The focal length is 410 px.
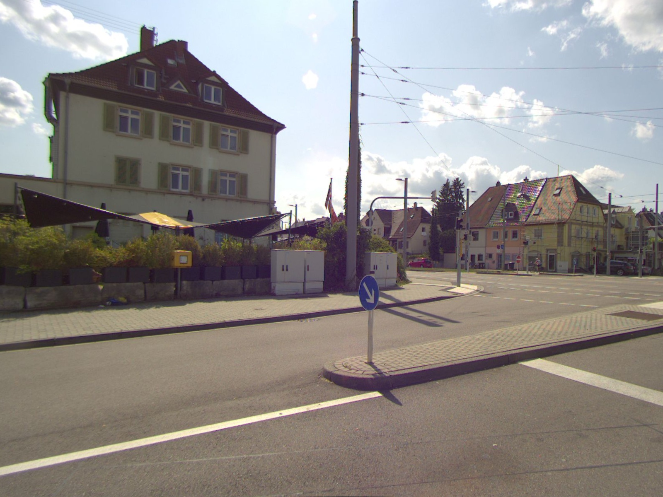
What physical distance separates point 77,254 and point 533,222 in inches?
2146

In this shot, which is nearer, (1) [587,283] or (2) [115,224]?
(1) [587,283]

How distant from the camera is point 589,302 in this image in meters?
11.4

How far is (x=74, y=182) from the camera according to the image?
2416 centimetres

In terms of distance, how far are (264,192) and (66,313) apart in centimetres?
2134

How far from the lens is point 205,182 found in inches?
1097

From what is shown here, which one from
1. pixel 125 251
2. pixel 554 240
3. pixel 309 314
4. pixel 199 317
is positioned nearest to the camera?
pixel 199 317

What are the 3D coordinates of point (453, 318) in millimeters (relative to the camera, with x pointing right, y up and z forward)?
(2713, -1504, 8958)

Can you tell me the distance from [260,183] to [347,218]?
50.9ft

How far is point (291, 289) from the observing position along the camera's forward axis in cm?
1427

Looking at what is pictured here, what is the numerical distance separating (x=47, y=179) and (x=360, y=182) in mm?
17852

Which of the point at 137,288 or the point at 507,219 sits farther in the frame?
the point at 507,219

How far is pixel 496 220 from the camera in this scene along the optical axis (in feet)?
191

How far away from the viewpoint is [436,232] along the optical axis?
67645 mm

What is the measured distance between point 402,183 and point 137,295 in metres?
31.8

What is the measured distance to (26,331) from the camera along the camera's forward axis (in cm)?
744

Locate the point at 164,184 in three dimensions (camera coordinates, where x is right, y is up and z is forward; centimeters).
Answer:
(-1062, 394, 2653)

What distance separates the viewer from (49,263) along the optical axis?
34.6 feet

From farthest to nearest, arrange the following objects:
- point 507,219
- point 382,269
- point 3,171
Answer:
point 507,219 > point 3,171 > point 382,269

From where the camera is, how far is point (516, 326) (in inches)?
281

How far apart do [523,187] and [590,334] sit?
5880cm

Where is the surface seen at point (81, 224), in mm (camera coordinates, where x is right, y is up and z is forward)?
(-14696, 1374, 24698)

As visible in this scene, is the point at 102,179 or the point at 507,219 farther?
the point at 507,219
